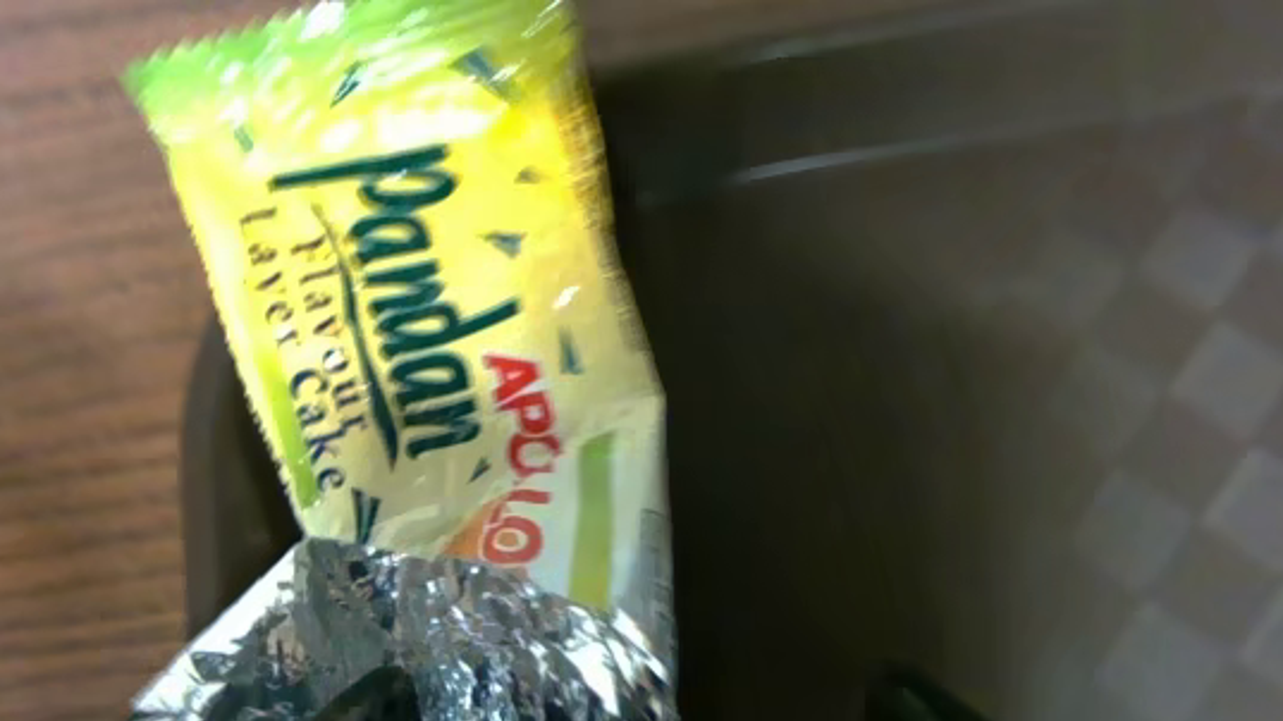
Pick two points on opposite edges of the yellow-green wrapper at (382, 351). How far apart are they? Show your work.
True span ≈ 4.6 cm
Endpoints: (244, 384), (626, 294)
Apparent span = √((626 - 244)² + (384 - 294)²) = 392 px
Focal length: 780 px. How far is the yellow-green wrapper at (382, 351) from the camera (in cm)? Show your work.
Distance = focal length · true span / apparent span = 780 · 4.6 / 392 = 9.2 cm
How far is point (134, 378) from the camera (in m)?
0.123
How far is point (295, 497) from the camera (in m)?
0.094
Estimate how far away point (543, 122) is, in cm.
9.1
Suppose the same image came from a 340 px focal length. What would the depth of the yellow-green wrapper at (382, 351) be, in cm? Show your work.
Distance = focal length · true span / apparent span = 340 · 4.6 / 392 = 4.0 cm
